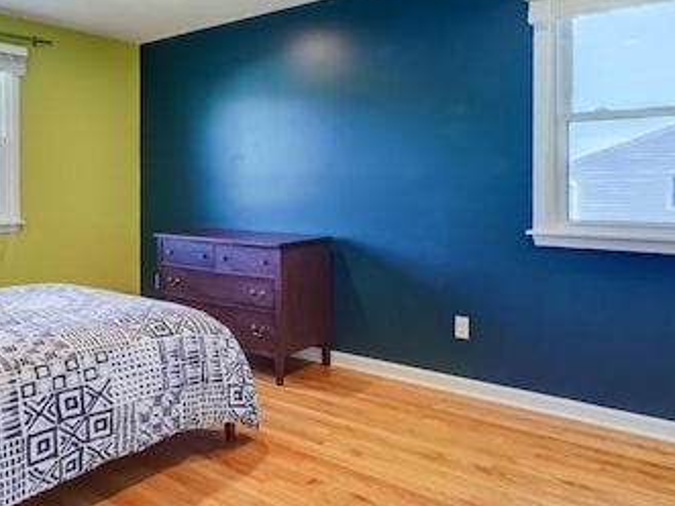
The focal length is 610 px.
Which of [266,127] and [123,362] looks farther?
[266,127]

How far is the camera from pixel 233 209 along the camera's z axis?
14.1 ft

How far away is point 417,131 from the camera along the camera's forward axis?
3523 mm

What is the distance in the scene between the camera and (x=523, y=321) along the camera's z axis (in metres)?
3.31

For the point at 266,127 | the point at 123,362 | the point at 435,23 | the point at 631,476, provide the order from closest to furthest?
the point at 123,362, the point at 631,476, the point at 435,23, the point at 266,127

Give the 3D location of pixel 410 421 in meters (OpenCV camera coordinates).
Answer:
(0.33, 0.80, 3.07)

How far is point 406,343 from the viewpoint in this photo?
3.68 meters

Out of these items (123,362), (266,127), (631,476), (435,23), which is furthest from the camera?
(266,127)

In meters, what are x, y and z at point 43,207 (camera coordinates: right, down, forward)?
(-2.08, -0.32, 4.00)

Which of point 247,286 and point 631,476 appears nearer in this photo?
point 631,476

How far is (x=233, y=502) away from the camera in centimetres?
220

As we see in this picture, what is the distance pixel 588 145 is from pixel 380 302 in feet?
4.58

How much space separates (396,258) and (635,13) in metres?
1.66

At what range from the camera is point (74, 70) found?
13.6 feet

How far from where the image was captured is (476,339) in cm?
346

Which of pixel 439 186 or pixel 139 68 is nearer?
pixel 439 186

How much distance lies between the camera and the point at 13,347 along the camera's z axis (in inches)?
74.7

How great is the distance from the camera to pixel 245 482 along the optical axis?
7.71 feet

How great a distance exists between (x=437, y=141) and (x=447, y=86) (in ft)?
0.98

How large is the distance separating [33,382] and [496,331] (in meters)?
2.36

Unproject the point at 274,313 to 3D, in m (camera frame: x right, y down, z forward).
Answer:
(-0.38, 0.34, 3.48)

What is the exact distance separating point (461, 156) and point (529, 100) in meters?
0.43

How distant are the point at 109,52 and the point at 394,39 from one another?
89.4 inches
